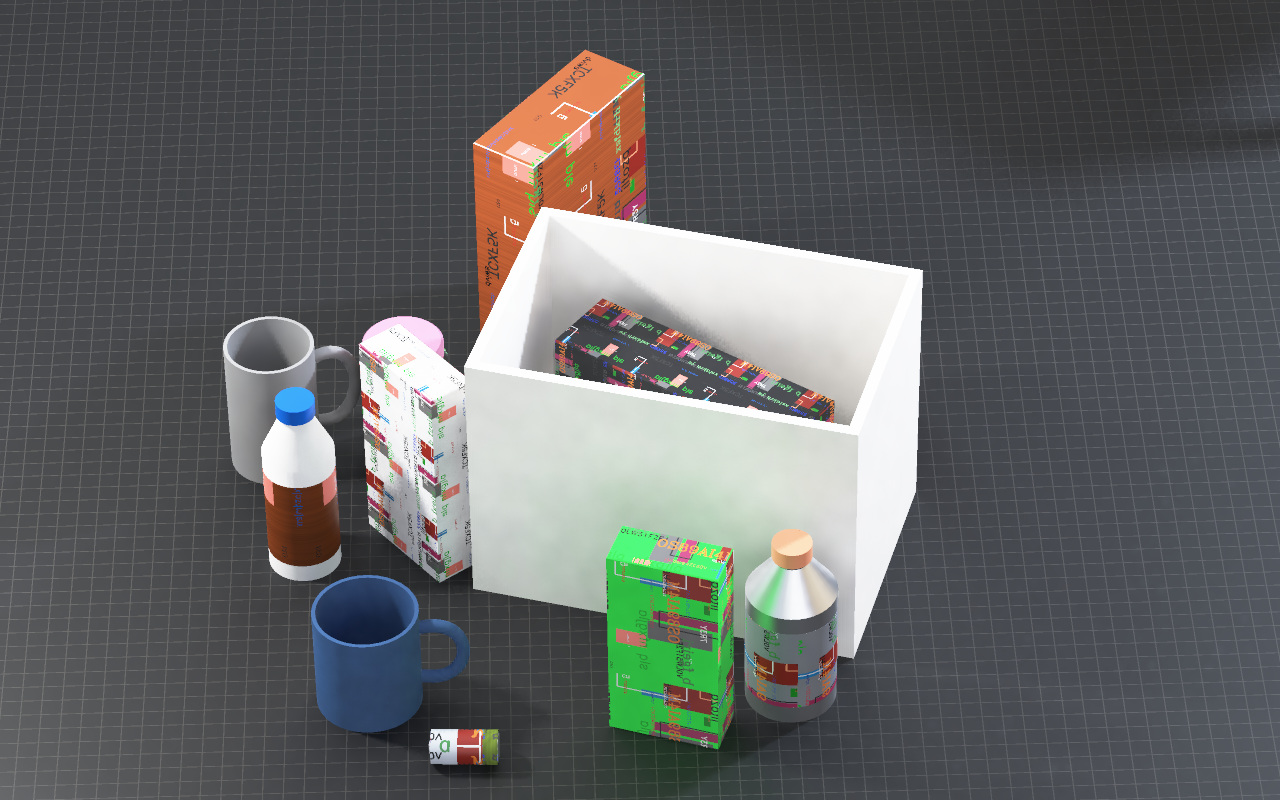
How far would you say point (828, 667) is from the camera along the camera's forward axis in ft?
12.699

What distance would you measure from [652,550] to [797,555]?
10.8cm

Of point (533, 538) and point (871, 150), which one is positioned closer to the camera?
point (533, 538)

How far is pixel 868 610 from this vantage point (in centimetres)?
396.9

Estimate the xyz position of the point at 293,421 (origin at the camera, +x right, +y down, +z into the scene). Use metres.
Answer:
(-0.260, 0.016, 3.929)

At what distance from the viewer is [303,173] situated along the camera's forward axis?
14.471 ft

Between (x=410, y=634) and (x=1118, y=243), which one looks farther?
(x=1118, y=243)

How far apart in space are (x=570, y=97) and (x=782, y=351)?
0.275 m

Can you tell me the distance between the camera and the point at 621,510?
3.912 metres

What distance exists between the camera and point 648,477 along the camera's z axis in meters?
3.883

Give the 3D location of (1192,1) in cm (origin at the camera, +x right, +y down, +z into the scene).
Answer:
(48.4, -34.9, 458.8)

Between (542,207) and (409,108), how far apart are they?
494 millimetres

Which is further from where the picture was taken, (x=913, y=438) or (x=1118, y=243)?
(x=1118, y=243)

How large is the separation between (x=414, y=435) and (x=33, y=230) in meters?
0.559

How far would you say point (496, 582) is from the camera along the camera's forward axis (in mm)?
3995

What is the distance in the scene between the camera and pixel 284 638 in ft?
13.008

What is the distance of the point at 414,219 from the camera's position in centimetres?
436.1
